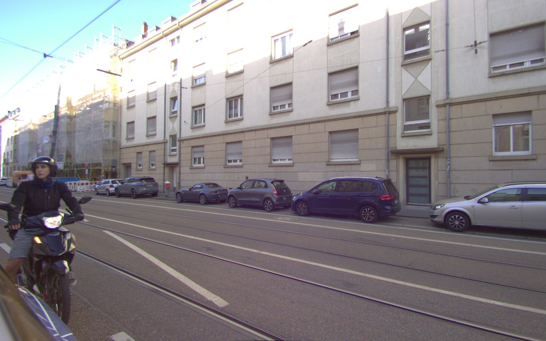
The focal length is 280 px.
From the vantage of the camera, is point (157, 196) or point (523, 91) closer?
point (523, 91)

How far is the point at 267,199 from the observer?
539 inches

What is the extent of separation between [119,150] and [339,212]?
28183mm

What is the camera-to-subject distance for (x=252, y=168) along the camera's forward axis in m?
19.1

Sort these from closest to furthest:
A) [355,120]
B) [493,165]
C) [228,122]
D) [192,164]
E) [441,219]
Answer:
[441,219]
[493,165]
[355,120]
[228,122]
[192,164]

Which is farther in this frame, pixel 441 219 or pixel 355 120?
pixel 355 120

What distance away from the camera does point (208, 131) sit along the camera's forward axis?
22.1 m

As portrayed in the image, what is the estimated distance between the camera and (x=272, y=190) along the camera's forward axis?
1339 centimetres

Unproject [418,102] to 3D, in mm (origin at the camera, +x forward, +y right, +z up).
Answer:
(15338, 8086, 3545)

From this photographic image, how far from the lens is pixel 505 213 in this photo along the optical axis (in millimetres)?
7972

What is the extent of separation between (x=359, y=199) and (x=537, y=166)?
21.8ft

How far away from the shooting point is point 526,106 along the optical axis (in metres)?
10.6

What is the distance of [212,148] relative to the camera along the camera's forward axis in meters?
21.7

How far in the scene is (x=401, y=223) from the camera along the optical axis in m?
10.0

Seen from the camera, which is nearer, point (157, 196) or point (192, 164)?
point (157, 196)

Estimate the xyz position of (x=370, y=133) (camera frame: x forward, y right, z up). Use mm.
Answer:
(14251, 5130, 1738)

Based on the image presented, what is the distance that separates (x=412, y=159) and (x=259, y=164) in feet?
29.9

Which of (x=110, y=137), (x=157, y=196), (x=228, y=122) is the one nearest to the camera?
(x=228, y=122)

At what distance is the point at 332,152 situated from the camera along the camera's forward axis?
15703mm

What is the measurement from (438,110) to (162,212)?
504 inches

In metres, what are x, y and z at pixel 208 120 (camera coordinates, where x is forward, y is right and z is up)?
(22.09, -4.69, 3.72)

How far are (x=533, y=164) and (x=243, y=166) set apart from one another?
576 inches

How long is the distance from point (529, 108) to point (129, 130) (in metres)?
31.6
